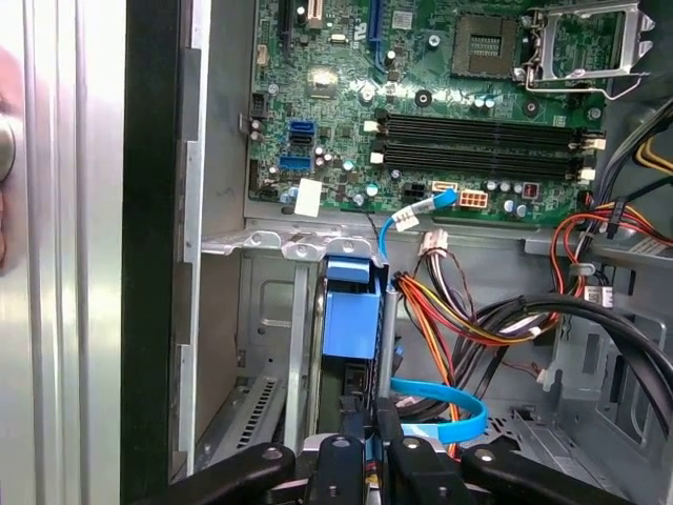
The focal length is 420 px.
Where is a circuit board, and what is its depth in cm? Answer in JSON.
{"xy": [323, 78], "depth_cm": 29.2}
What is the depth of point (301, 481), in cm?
10.2
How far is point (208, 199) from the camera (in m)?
0.230
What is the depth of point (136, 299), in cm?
15.2
